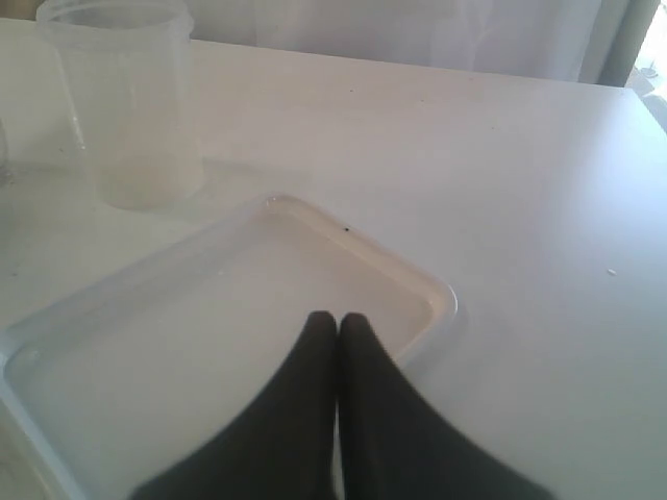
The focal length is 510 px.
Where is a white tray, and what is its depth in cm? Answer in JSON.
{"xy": [123, 375], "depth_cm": 26.6}
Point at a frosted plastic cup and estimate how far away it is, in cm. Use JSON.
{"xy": [121, 49], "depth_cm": 30.0}
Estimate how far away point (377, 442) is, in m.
0.069
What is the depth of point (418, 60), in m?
0.733
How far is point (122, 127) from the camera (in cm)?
33.4
